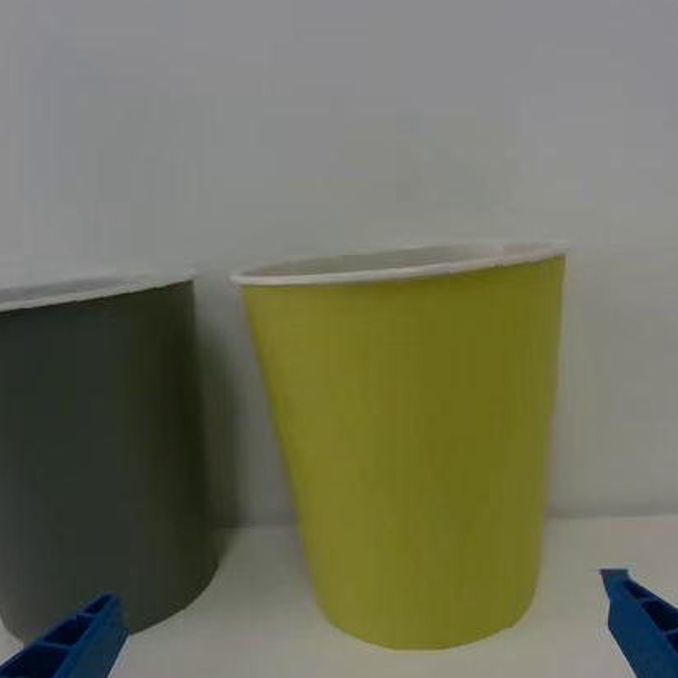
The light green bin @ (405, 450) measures 16.0 cm across.
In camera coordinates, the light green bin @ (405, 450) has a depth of 35.0 cm.
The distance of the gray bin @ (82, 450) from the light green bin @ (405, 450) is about 19.5 cm.
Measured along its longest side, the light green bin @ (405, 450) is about 28.0 cm.
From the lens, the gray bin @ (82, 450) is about 39.0 cm away.
